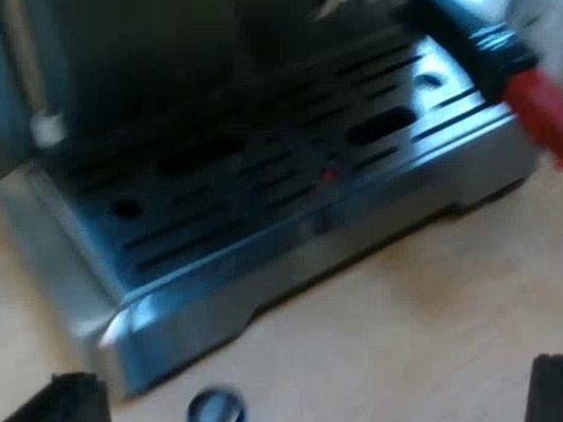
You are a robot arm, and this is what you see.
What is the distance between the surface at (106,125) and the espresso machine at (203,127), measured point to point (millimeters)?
56 millimetres
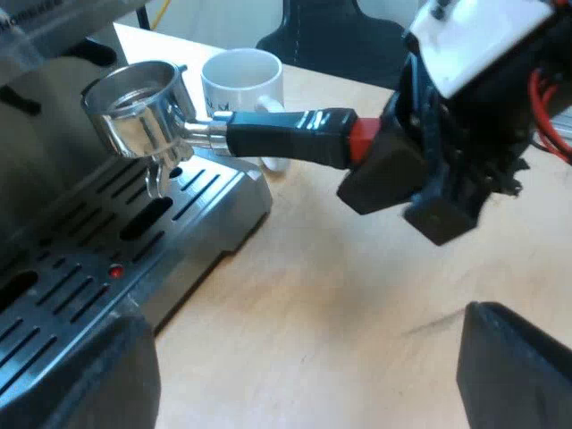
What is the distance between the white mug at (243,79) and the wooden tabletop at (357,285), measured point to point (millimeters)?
261 millimetres
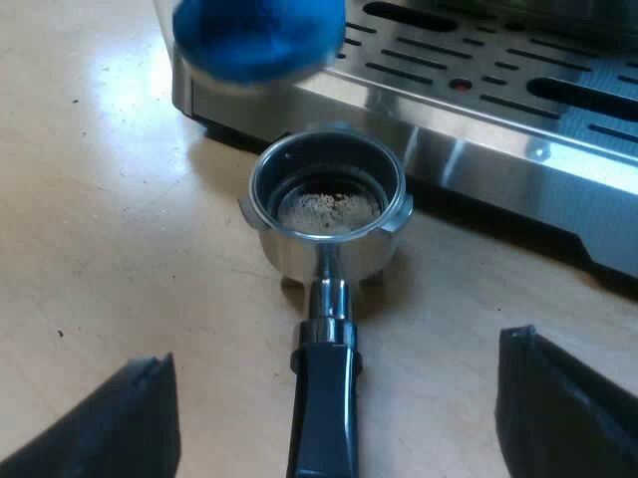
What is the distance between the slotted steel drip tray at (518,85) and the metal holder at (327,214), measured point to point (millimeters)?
116 millimetres
